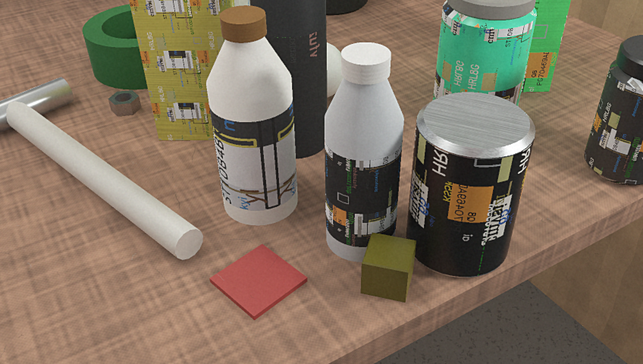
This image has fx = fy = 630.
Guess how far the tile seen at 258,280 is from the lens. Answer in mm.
432 millimetres
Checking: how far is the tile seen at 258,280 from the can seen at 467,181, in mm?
158 millimetres
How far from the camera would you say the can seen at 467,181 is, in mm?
381 millimetres
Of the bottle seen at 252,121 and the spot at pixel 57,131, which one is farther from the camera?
the spot at pixel 57,131
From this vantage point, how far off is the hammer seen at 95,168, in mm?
502 millimetres
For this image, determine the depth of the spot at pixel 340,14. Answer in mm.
791 millimetres
